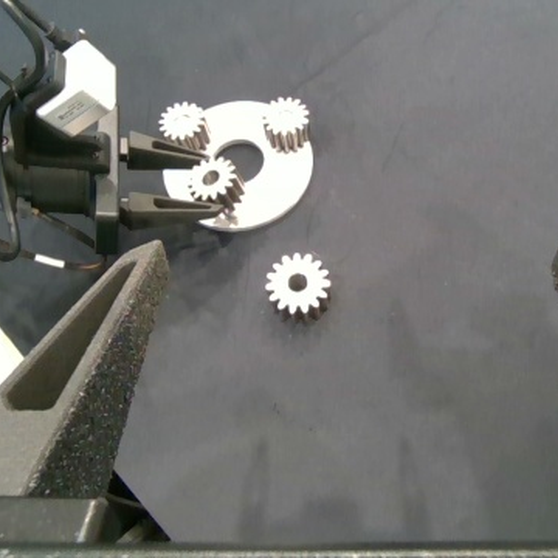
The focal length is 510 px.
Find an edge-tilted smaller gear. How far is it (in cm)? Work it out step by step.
Location: (185, 129)
Edge pixels: (160, 126), (206, 126)
Span in pixels = 206 - 160 = 46 px
True span ≈ 4.0 cm
Distance = focal length · true span / span in pixels = 510 · 4.0 / 46 = 44.3 cm
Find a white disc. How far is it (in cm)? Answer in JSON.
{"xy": [278, 186], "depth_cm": 44.9}
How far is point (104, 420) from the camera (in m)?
0.087
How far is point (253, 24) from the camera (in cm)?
53.3
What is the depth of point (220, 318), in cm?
41.6
